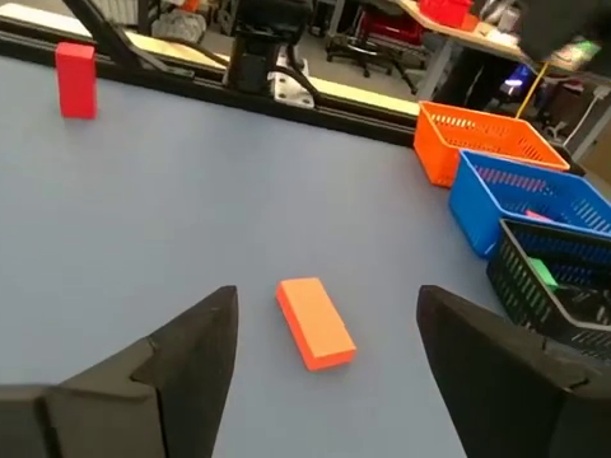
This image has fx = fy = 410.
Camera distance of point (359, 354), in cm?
26.2 centimeters
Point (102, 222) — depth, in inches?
11.3 inches
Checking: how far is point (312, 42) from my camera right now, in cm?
389.4 centimeters
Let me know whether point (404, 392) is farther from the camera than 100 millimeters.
yes
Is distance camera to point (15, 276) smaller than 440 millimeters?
yes
